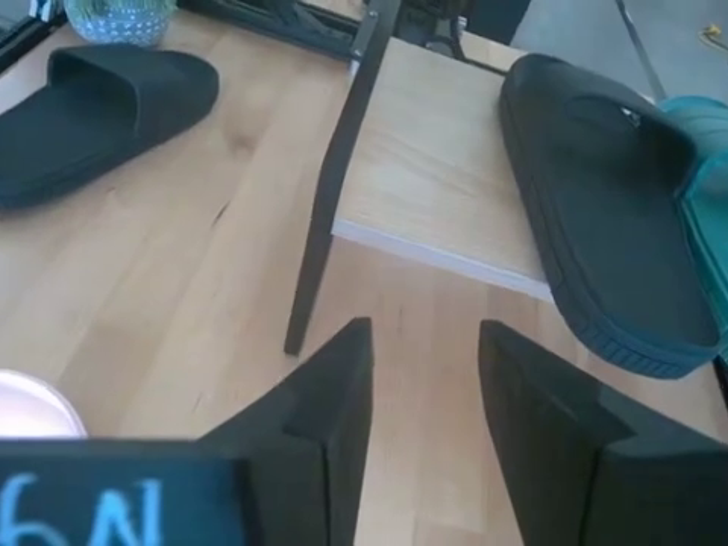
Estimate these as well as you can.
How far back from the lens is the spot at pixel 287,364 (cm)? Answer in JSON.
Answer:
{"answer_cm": 35.4}
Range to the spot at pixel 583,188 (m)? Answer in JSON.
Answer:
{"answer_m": 0.266}
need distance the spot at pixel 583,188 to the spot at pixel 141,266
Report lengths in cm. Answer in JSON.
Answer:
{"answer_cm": 31.1}
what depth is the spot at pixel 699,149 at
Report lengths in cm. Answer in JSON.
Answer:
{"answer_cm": 27.7}
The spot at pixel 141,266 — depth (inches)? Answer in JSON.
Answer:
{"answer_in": 14.8}
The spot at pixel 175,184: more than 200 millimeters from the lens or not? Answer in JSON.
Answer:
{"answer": true}
